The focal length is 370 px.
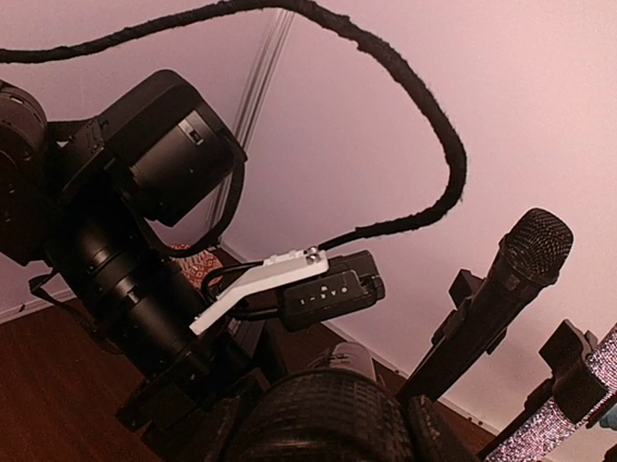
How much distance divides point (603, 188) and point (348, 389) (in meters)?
0.554

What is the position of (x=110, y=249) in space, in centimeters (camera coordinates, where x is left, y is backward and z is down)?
(9.8, -16.5, 1.0)

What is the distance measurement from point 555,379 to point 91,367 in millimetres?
533

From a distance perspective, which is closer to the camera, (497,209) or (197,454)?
(197,454)

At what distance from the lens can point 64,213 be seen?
0.157 meters

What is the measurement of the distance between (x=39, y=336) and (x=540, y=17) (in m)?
0.868

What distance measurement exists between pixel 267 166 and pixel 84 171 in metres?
0.599

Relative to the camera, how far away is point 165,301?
0.566 feet

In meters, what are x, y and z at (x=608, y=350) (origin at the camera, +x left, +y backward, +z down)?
(-0.218, -0.197, 0.090)

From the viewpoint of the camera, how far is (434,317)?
60.9 cm

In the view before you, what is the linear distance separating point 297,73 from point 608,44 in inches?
21.43

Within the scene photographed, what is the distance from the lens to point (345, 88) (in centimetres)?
61.1

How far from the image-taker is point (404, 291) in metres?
0.631

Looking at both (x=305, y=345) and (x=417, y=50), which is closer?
(x=417, y=50)

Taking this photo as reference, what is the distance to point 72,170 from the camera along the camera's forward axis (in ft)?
0.478

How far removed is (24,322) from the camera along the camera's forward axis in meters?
0.420

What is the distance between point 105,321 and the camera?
0.545 feet

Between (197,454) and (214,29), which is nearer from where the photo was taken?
(197,454)

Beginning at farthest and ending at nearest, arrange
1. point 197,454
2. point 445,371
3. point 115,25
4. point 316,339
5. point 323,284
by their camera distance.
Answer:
point 316,339 > point 115,25 > point 445,371 > point 323,284 > point 197,454

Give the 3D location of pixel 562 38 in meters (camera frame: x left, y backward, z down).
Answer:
(-0.374, -0.403, -0.283)

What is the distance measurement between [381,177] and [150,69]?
41.3 cm

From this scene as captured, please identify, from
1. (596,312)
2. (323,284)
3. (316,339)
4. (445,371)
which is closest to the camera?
(323,284)

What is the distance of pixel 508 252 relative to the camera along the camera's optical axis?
0.718ft
